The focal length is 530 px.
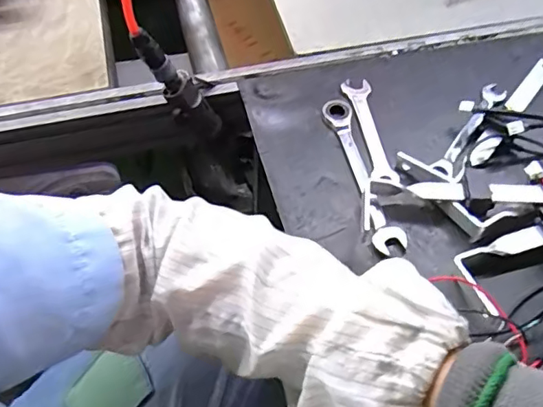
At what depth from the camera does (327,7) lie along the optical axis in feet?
2.414

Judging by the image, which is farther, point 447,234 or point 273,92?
point 273,92

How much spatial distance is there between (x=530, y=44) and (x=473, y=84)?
0.399 ft

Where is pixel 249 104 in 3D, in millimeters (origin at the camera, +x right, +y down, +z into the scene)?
(-25, -117, 624)

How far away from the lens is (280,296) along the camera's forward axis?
27.3cm

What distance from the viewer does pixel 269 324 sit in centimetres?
27.1

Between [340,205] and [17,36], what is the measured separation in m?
0.481

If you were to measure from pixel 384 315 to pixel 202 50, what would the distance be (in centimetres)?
55.0

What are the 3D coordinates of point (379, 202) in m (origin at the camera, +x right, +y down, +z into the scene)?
(0.111, -0.001, 0.547)

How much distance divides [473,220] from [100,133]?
0.448m

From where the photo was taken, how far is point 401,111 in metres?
0.616

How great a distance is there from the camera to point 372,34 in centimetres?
73.7

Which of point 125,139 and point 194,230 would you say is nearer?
point 194,230

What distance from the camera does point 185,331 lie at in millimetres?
302

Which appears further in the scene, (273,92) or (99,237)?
(273,92)

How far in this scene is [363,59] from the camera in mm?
675

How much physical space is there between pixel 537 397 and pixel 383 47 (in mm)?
566

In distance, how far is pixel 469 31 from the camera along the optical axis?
71.0 cm

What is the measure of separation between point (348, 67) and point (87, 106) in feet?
1.055

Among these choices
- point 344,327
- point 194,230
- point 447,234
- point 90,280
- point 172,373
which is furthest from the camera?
point 447,234

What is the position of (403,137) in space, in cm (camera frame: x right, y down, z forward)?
(14.7, -7.4, 59.5)

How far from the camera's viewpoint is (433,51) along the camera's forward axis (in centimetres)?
68.5

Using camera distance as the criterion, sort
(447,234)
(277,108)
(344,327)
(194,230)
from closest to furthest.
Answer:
1. (344,327)
2. (194,230)
3. (447,234)
4. (277,108)
